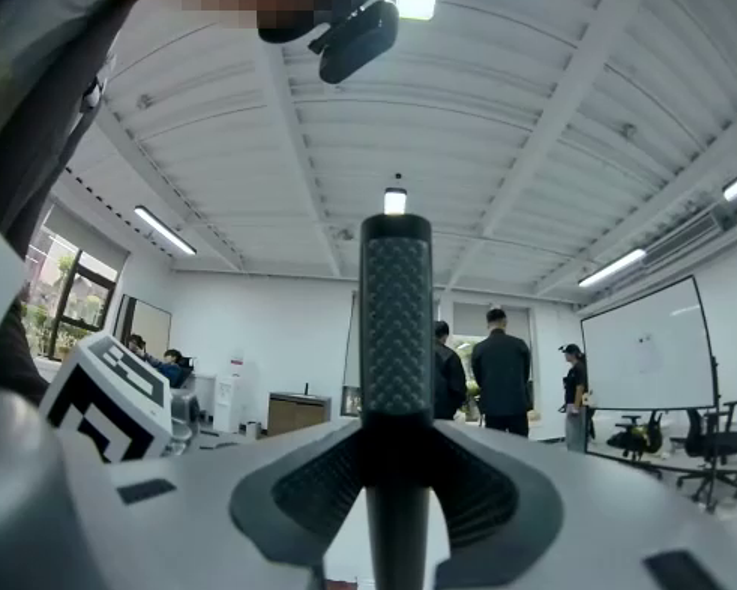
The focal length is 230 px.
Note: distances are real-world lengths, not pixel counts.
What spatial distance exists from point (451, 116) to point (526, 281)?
3.18m

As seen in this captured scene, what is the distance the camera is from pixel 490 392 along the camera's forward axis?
1.59m

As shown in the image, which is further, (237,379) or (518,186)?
(237,379)

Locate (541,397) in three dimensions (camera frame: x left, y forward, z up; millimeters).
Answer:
(-2908, 2988, -1750)

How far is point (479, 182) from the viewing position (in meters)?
1.86

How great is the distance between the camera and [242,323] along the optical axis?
145.66 inches

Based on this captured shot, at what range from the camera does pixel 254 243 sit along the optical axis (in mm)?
3371

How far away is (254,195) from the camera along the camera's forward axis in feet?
7.88

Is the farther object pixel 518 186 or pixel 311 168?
pixel 311 168

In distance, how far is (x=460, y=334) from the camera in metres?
3.60

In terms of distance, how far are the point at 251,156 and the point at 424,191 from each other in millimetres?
1686

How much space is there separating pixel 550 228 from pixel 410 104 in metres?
2.12

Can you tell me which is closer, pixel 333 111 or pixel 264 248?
pixel 333 111

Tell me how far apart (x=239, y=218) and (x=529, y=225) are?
3619 millimetres

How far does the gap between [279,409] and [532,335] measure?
4249 mm

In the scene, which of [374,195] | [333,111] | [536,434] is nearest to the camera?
[333,111]

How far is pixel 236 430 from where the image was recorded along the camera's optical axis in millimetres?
2894

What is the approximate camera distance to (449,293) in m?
3.78

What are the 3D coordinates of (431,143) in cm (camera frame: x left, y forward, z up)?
(-47.3, 159.9, 123.0)

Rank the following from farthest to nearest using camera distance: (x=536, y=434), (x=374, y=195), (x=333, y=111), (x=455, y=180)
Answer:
(x=536, y=434)
(x=374, y=195)
(x=455, y=180)
(x=333, y=111)

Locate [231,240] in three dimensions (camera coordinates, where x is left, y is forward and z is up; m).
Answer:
(2.156, 3.348, 0.852)

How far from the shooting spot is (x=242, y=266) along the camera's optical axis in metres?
3.86

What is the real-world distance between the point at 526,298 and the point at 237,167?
475.8 centimetres
